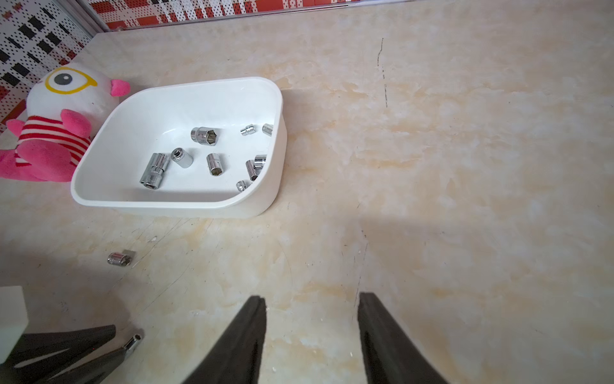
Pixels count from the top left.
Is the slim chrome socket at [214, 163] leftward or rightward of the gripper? left
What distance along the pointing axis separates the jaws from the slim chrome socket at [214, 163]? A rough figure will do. around 210 mm
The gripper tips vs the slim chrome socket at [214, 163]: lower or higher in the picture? lower
